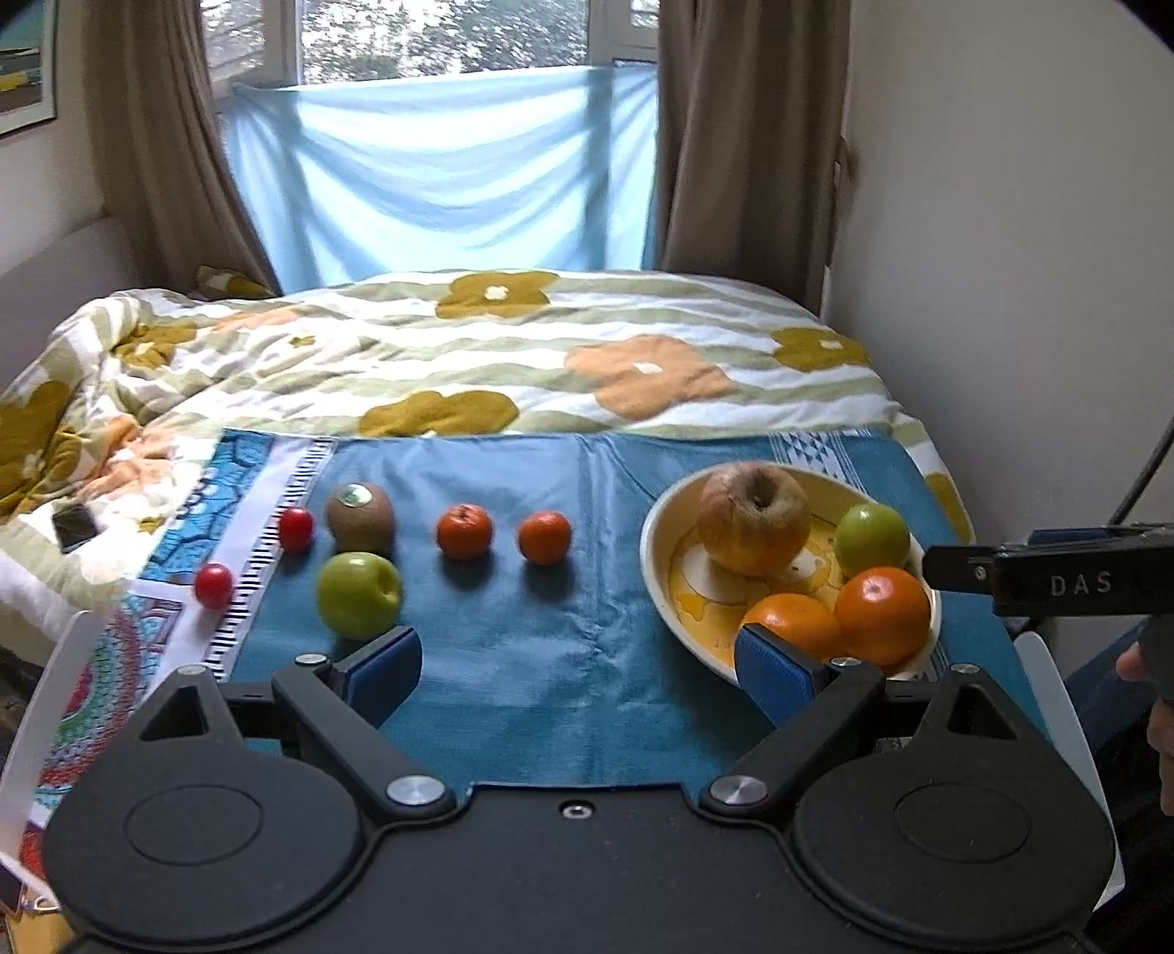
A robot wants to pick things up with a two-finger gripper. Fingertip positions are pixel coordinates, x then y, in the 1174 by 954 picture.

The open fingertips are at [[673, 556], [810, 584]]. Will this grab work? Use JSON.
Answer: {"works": false, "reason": "slips"}

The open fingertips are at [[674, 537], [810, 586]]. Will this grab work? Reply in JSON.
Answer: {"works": false, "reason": "slips"}

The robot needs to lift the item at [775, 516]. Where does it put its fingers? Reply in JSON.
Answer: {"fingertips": [[686, 511], [816, 535]]}

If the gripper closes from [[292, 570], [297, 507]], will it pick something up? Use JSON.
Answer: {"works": true}

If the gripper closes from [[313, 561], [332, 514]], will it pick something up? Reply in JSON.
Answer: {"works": false, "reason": "slips"}

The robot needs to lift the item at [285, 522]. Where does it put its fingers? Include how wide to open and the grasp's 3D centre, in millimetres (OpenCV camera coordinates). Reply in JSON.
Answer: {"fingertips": [[279, 558], [319, 516]], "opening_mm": 49, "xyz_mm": [-204, 21, 365]}

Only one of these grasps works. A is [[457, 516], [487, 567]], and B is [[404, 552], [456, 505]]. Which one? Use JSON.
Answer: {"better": "A", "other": "misses"}

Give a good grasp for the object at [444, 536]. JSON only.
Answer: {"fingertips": [[433, 572], [498, 514]]}

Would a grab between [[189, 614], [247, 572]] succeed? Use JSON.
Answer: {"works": true}

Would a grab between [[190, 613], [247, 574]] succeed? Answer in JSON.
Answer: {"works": true}

